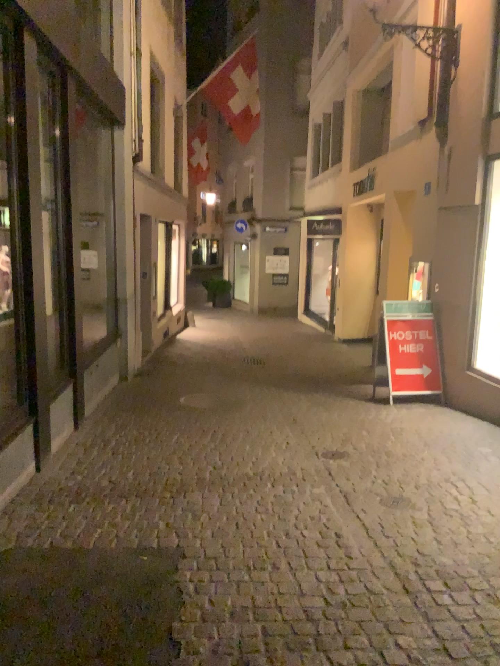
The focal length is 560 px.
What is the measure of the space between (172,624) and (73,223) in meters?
3.54

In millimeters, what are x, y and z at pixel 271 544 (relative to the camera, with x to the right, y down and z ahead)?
(119, 1192, 3041)

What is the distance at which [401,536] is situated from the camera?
126 inches

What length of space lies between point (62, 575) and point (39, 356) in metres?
1.80

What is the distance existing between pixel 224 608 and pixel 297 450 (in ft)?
7.46

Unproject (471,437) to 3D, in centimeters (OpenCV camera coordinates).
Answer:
(196, 98, 491)

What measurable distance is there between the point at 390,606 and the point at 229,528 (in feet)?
3.38

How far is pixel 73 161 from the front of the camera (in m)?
4.85

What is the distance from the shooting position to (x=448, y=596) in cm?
260

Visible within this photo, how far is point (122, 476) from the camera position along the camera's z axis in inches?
154

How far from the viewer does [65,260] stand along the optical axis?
187 inches

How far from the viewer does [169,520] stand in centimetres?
327

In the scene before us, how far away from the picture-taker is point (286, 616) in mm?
2396

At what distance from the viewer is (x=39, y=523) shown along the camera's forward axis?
125 inches

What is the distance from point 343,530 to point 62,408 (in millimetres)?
2639

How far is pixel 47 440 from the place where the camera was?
14.0 ft

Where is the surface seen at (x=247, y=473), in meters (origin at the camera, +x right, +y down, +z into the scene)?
(-0.01, 1.09, 4.09)
